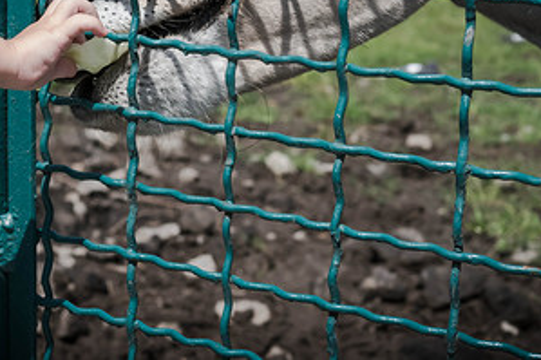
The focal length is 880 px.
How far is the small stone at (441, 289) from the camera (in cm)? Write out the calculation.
Edge pixels: (421, 284), (489, 276)
Real size ≈ 26.6 cm
Size in pixels = √((489 - 421)² + (284 - 276)²) = 68 px
Distance from the camera = focal length × real size / size in pixels = 880 × 26.6 / 68 = 344.2 cm
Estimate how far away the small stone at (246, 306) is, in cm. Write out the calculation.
Edge pixels: (216, 303), (271, 317)
Real size ≈ 21.4 cm
Size in pixels = √((271 - 216)² + (317 - 303)²) = 57 px
Distance from the camera = focal length × real size / size in pixels = 880 × 21.4 / 57 = 330.4 cm
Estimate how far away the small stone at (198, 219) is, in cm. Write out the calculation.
Edge pixels: (179, 219), (218, 219)
Real size ≈ 17.5 cm
Size in pixels = 218 - 179 = 39 px
Distance from the camera = focal length × real size / size in pixels = 880 × 17.5 / 39 = 394.9 cm
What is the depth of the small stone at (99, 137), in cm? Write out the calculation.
Edge pixels: (83, 132), (119, 141)
Real size ≈ 20.7 cm
Size in pixels = √((119 - 83)² + (141 - 132)²) = 37 px
Distance from the camera = focal length × real size / size in pixels = 880 × 20.7 / 37 = 492.3 cm
